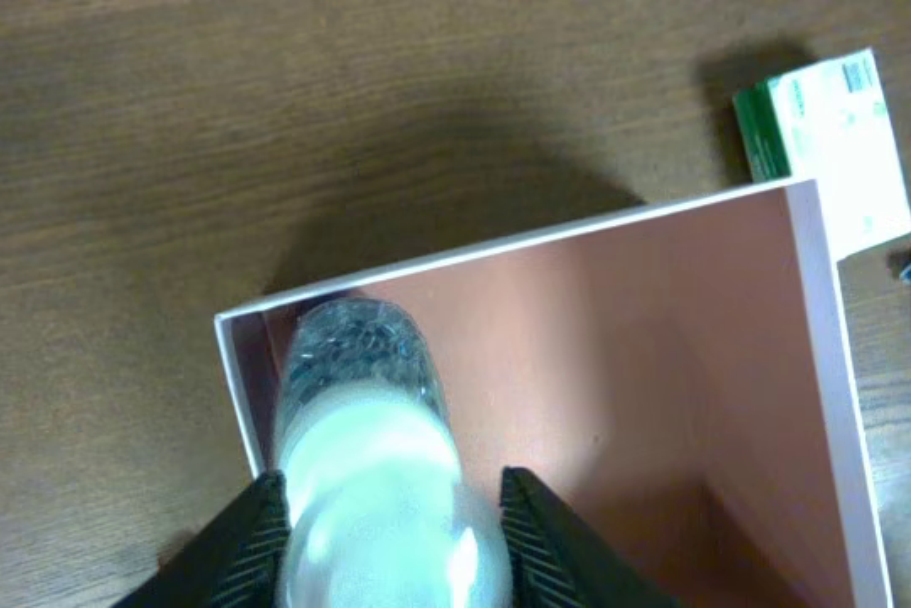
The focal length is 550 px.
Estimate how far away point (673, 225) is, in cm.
26.0
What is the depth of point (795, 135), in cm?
23.9
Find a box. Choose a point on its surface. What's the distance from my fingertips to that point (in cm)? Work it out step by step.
Where the fingertips would meet: pixel (395, 498), depth ~ 9.5 cm
Box: pixel (813, 120), depth ~ 23.9 cm
Ahead = object depth - fingertip depth = 23.9 - 9.5 = 14.4 cm
Right of the fingertips ~ 18.3 cm
Down from the fingertips ~ -11.5 cm
Straight-line distance = sqrt(ahead**2 + right**2 + down**2) = sqrt(14.4**2 + 18.3**2 + (-11.5)**2) = 26.0 cm
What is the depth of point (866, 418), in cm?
28.3
